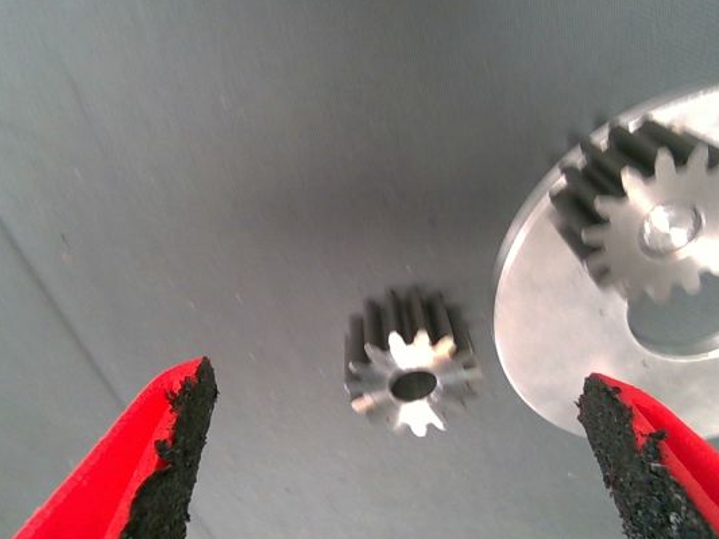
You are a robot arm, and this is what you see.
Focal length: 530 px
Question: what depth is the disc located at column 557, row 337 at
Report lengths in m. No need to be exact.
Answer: 0.17 metres.

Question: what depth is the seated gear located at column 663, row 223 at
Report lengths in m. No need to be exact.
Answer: 0.12 metres.

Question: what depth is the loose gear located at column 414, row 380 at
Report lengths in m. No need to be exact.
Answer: 0.17 metres.

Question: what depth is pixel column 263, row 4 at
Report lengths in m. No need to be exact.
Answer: 0.13 metres.

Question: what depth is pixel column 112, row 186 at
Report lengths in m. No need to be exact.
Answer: 0.15 metres.

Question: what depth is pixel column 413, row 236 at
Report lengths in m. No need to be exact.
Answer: 0.16 metres.

